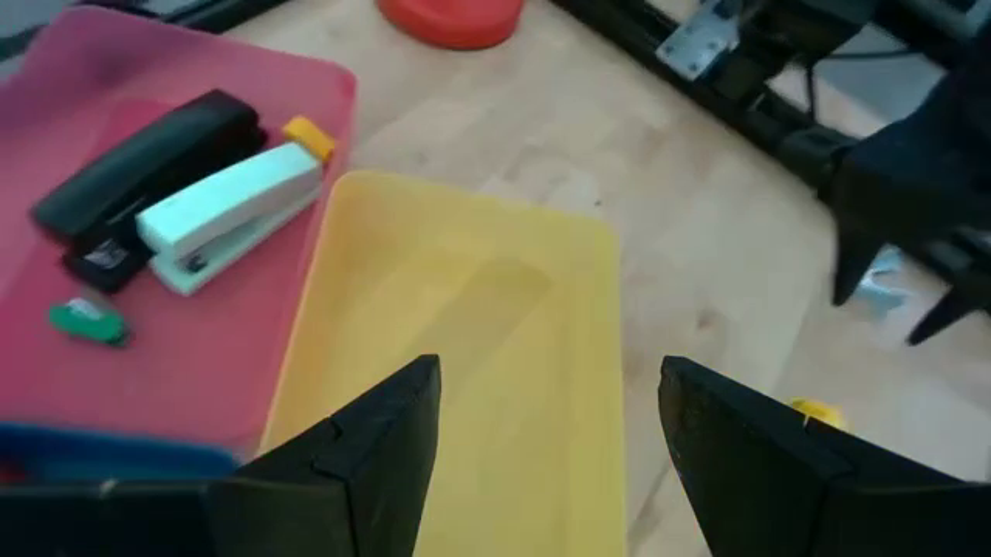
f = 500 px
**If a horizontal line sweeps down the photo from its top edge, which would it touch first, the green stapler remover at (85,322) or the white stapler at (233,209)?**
The white stapler

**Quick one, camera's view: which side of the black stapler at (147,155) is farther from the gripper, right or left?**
Left

